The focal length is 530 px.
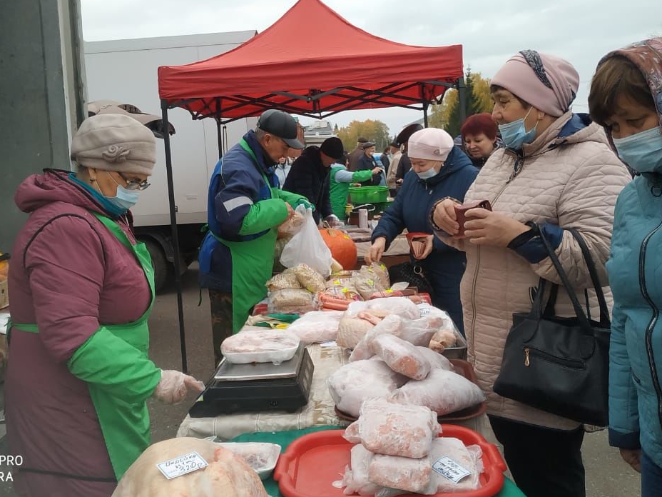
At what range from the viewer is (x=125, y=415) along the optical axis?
6.05 ft

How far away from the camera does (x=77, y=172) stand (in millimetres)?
1907

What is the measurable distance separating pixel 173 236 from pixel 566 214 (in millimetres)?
4127

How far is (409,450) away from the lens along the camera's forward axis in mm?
1300

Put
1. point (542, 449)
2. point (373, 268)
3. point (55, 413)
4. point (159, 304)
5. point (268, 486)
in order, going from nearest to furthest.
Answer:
point (268, 486) < point (55, 413) < point (542, 449) < point (373, 268) < point (159, 304)

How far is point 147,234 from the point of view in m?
8.06

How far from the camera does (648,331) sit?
1.53 meters

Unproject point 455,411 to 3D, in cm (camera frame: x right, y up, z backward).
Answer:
(40, -53, -180)

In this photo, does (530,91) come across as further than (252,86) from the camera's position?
No

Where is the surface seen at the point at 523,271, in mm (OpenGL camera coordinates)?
(718, -87, -2082)

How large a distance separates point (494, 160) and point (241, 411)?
56.8 inches

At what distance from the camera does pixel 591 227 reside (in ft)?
6.45

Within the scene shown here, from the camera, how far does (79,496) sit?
181 centimetres

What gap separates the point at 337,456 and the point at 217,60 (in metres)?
4.45

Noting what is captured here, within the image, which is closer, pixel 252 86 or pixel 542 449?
pixel 542 449

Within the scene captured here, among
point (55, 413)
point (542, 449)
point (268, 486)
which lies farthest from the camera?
point (542, 449)

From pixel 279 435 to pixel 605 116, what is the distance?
1.38m

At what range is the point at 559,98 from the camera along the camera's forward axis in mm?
2037

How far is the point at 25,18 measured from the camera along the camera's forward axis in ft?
9.43

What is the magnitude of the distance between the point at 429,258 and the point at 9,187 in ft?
9.78

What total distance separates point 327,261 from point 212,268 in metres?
0.90

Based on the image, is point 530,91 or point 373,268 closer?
point 530,91

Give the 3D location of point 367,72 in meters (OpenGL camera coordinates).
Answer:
(0.31, 1.56, -4.79)
